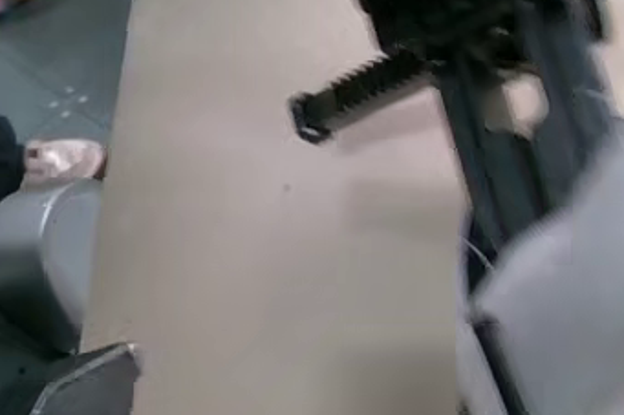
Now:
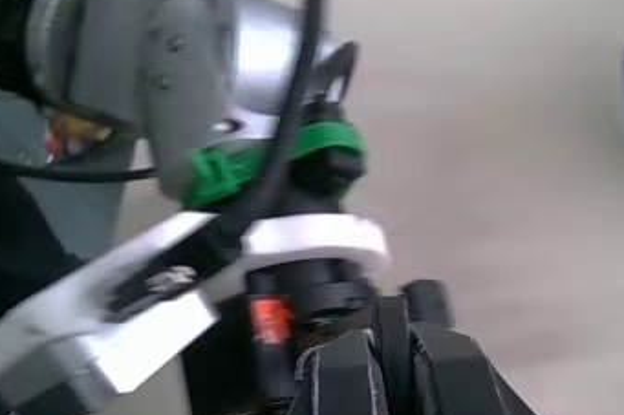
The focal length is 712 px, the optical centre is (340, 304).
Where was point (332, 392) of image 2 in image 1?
on the gripper
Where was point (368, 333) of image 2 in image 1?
on the gripper
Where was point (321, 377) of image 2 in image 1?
on the gripper
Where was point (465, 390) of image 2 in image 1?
on the gripper
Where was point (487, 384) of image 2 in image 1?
on the gripper
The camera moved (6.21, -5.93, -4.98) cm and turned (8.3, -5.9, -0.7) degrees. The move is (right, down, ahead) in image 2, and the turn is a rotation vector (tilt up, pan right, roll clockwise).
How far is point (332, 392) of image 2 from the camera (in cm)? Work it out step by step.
Match in image 1: it moves with the camera, so can't triangulate
Depth ~ 7.8 cm
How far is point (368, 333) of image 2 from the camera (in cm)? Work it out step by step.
Match in image 1: it moves with the camera, so can't triangulate
Depth ~ 9.5 cm
